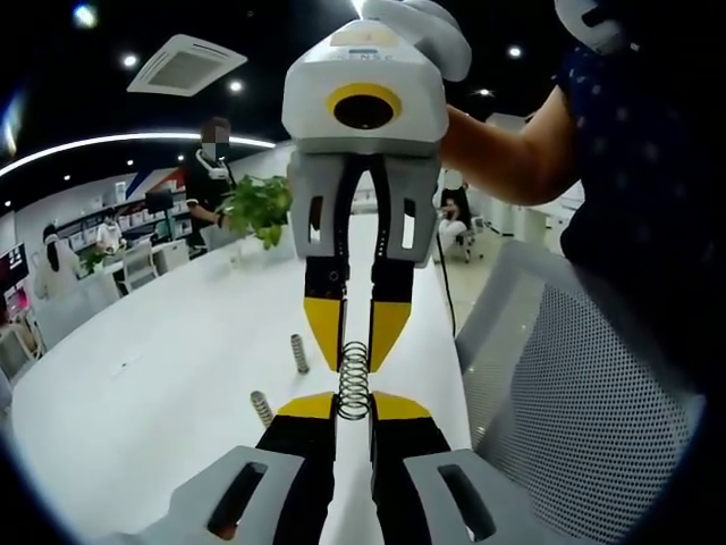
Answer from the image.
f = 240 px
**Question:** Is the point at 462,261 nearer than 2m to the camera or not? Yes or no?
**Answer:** No.

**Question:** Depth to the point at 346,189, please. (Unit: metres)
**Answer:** 0.127m.

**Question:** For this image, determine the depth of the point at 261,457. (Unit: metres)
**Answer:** 0.051m.

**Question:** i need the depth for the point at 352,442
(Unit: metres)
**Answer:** 0.198m.

